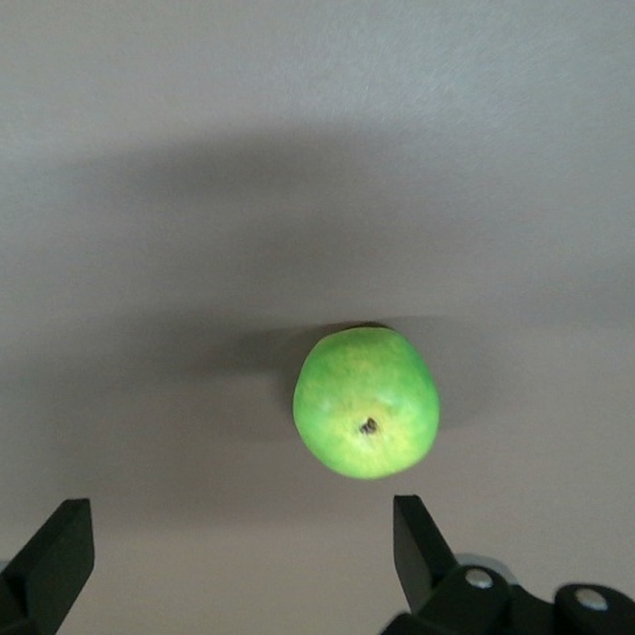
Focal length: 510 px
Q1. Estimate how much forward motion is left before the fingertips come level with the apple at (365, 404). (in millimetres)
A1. 89 millimetres

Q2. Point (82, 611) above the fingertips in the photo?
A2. No

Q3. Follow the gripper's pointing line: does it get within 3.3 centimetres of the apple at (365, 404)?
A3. No

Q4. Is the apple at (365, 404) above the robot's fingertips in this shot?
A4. Yes

